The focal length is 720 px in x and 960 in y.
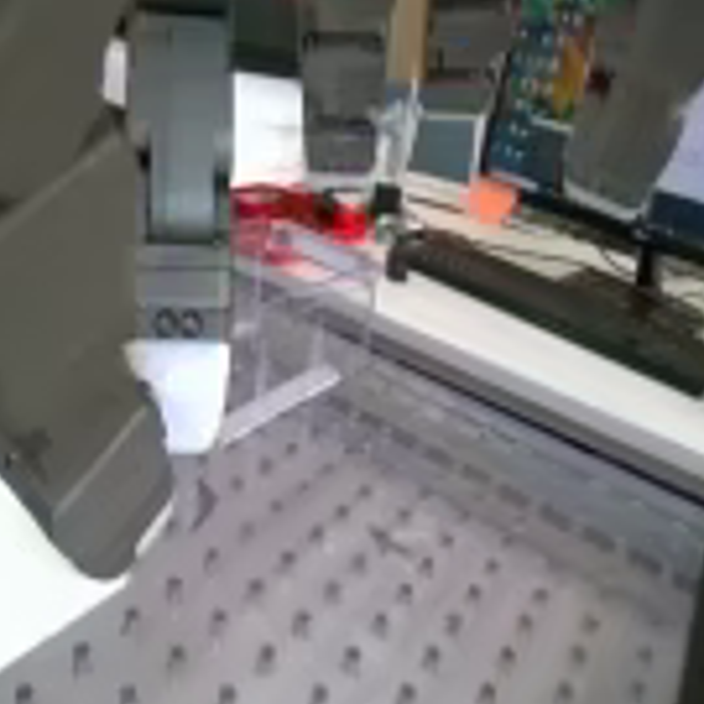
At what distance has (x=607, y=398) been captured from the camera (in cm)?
78.7

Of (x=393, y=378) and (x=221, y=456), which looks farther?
(x=393, y=378)

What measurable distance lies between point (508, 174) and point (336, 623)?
3.189ft

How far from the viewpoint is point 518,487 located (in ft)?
1.413

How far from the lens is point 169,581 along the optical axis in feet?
0.986

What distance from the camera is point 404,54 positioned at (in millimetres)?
3110

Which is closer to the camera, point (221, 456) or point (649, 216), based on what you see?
point (221, 456)

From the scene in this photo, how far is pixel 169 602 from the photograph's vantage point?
290 millimetres

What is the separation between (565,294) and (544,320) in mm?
112

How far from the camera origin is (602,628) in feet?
1.108

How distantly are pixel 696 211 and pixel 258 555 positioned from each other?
904 millimetres

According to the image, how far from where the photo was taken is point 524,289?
101.4cm

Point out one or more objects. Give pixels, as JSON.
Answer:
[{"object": "clear box", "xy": [341, 294]}]

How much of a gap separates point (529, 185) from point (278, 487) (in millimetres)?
891

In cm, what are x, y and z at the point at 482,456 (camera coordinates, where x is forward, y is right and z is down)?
(45.4, 8.1, 5.0)

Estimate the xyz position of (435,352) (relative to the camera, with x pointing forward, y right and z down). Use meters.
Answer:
(0.840, 0.096, 0.000)

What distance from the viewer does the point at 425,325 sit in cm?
86.1

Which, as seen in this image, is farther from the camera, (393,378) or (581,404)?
(581,404)
